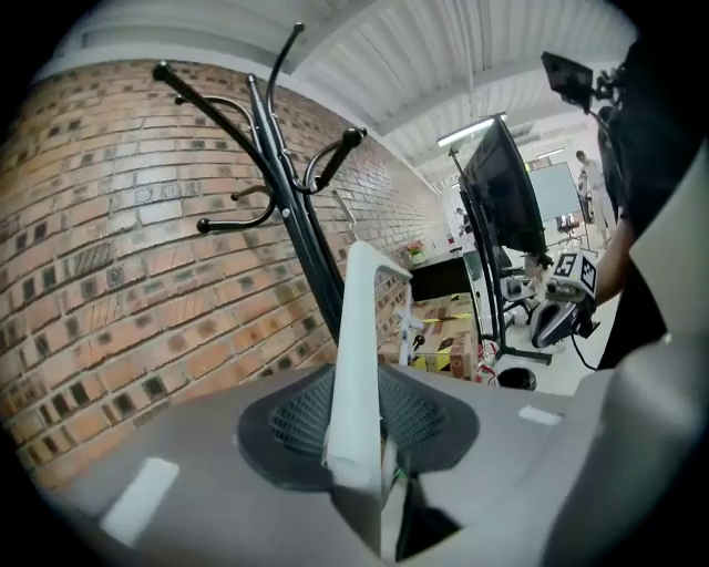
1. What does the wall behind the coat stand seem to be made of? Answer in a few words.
Reddish-brown bricks
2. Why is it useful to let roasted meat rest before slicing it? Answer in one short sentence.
Resting helps the meat keep more of its juices when it is cut.
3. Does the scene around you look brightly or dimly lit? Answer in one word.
Brightly
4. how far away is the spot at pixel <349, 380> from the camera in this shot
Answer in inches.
3.8
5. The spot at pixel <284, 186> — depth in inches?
8.2
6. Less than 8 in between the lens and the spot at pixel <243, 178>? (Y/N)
N.
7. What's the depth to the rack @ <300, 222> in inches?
8.6
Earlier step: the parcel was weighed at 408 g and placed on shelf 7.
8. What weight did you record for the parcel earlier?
The parcel weighed 408 g.
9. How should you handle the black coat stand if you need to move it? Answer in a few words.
Grip its central pole, keep upright
